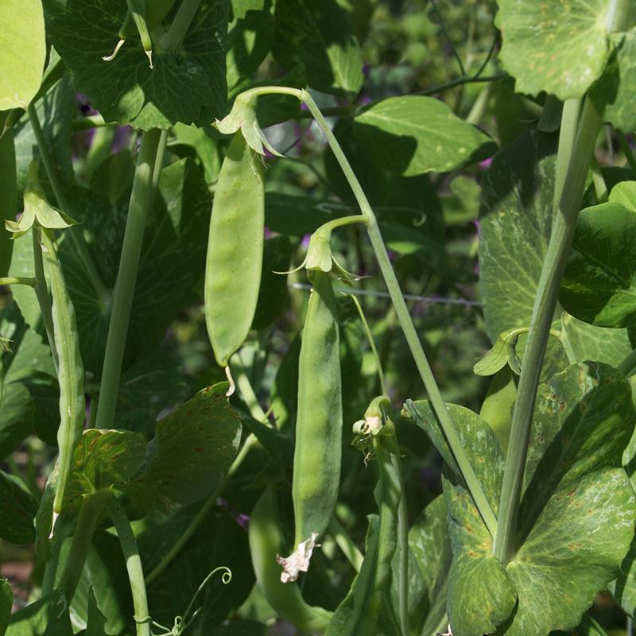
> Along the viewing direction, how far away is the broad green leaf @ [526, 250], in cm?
42.2 cm
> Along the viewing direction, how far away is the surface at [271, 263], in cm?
46.4 cm
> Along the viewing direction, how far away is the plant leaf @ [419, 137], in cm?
46.3 cm
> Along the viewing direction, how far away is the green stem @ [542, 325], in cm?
32.8 cm
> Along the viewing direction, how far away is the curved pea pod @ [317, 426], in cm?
36.7 cm
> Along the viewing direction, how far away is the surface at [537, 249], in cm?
42.1 cm
